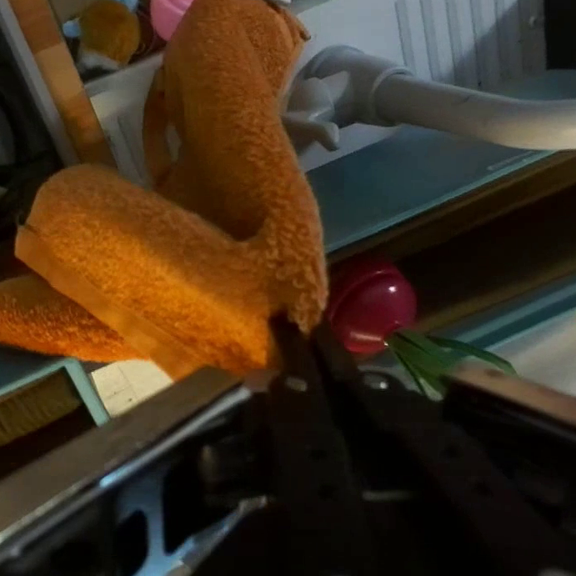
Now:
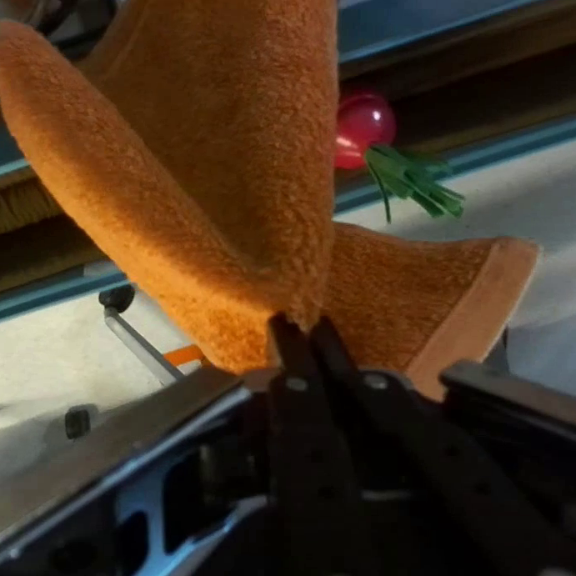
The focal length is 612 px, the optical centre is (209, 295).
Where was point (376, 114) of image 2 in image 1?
[391, 289]
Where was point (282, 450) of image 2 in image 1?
on the gripper
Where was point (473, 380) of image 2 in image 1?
on the gripper
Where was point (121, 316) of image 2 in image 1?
hidden
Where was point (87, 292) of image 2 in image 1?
hidden
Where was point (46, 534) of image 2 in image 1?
on the gripper
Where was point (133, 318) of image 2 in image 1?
hidden
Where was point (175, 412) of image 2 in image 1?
on the gripper
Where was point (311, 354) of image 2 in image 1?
on the gripper
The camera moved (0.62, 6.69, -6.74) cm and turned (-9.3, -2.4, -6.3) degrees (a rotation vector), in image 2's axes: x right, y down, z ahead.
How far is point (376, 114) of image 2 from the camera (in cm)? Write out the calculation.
In image 1: (391, 289)
Lens distortion: small
Corrected for the turn = (391, 289) rotated by (9.3, 2.4, 6.3) degrees = (427, 210)
Shift in y = 210 − 114 = 96 px
Pixels from centre = 210 − 295 = -85 px
Depth = (focal length × move down − pixels from centre × move ahead) ÷ shift = (612 × 6.69 − (-85) × (-6.74)) ÷ 96 = (4094.28 − 572.9) ÷ 96 = 3521.38 ÷ 96 = 36.7 cm
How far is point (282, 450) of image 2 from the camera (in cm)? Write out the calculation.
In image 1: it moves with the camera, so can't triangulate
Estimated depth ≈ 9.7 cm
